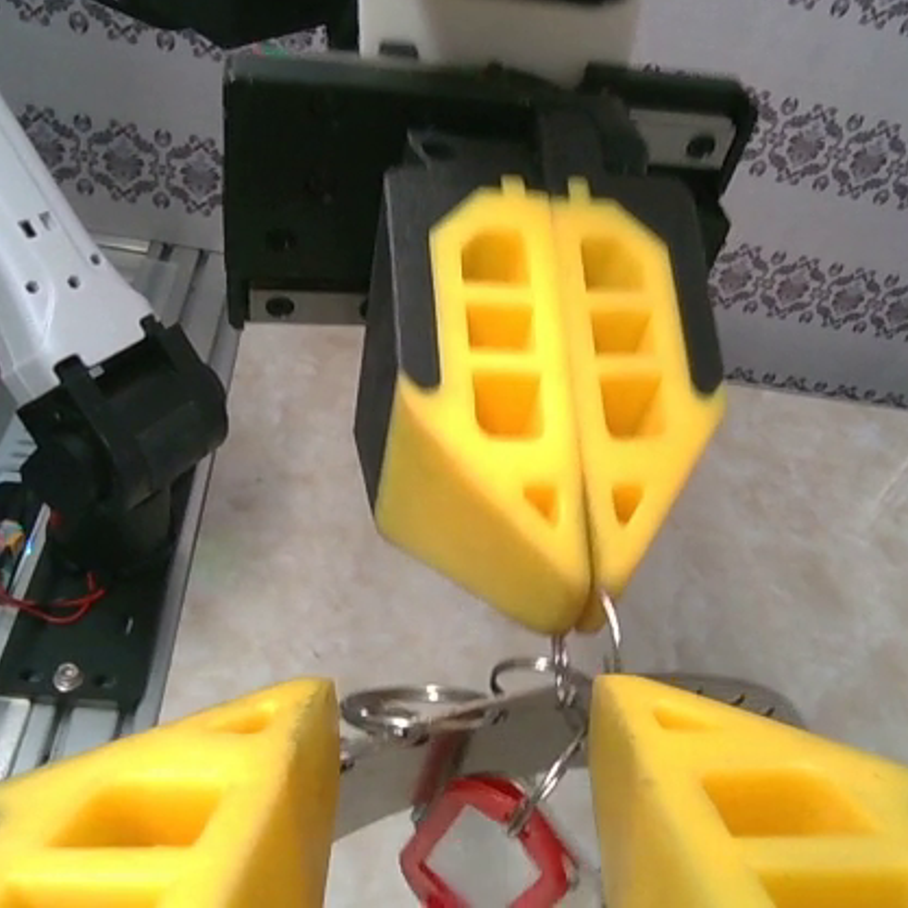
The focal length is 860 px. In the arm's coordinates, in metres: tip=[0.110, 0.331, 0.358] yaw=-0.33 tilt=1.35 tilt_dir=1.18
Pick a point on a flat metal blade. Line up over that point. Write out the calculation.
Flat metal blade: pixel (506, 734)
Going straight down, the gripper lands: below the image
Error right in the image ≈ 0.014 m
Error up in the image ≈ 0.015 m
Image right, in the arm's axes = (cos(yaw), sin(yaw)) = (cos(-0.33), sin(-0.33)) = (0.946, -0.324)
Image up, in the arm's axes = (-sin(yaw), cos(yaw)) = (0.324, 0.946)
Move = error right × image right + error up × image up = 0.014 × (0.946, -0.324) + 0.015 × (0.324, 0.946) = (0.018, 0.010) m
New position = tip + move = (0.110, 0.331) + (0.018, 0.010) = (0.128, 0.341) m
Distance to move = √(0.018² + 0.010²) = 0.021 m
Lined up before the move (within 0.02 m)? 0.021 ≥ 0.02, so no
